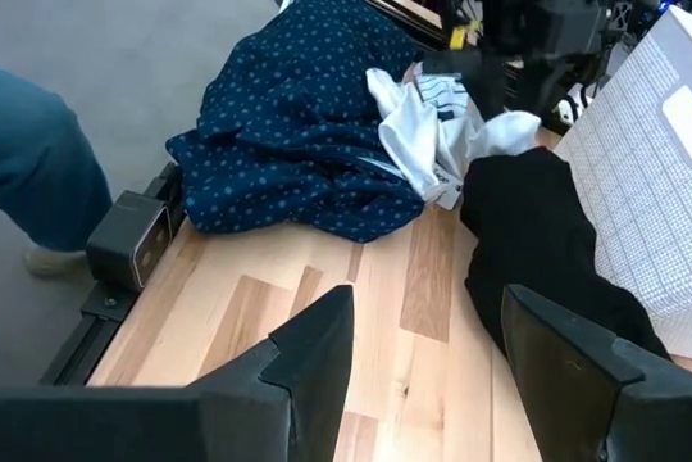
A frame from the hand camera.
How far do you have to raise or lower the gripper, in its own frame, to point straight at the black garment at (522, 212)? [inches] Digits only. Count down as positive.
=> 2.3
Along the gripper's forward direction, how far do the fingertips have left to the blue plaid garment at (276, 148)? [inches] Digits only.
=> 8.8
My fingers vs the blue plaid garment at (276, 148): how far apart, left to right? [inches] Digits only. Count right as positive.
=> -3.8
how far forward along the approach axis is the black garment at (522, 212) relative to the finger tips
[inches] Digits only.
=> 10.3
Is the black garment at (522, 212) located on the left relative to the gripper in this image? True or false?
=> False.
